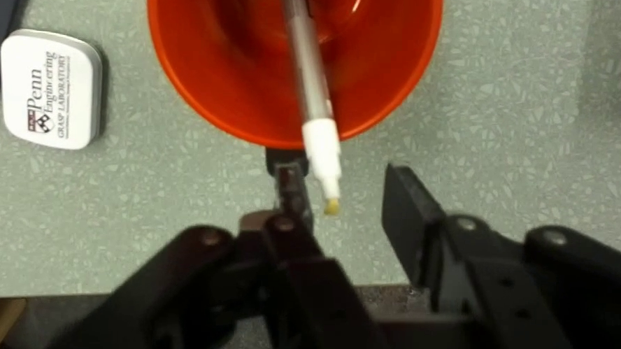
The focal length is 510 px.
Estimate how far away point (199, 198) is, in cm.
29.4
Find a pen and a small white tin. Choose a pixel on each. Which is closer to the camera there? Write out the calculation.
Pen: pixel (305, 51), depth ≈ 17.3 cm
Small white tin: pixel (51, 89), depth ≈ 25.9 cm
Comparison: 17.3 < 25.9
Closer to the camera: pen
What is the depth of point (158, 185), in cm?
29.4
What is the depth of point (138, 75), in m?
0.27
